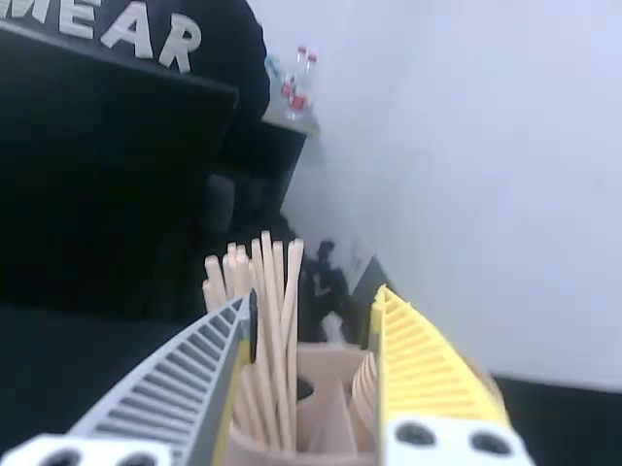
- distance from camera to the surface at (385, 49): 124.4 cm
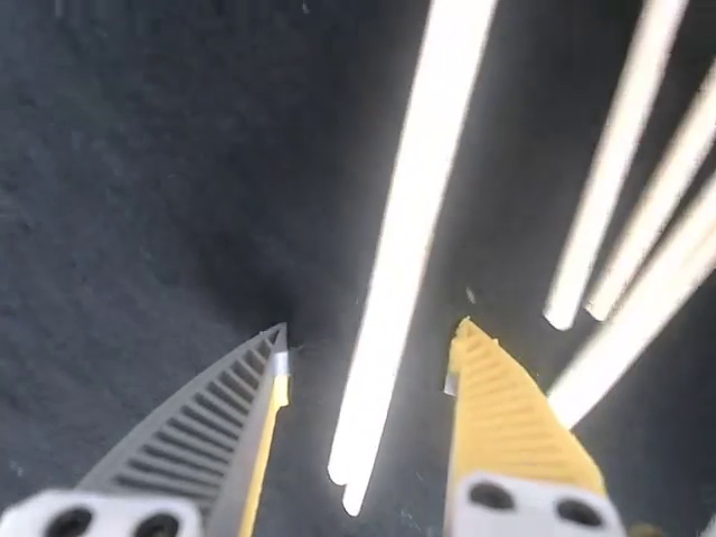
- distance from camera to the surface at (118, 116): 10.9 cm
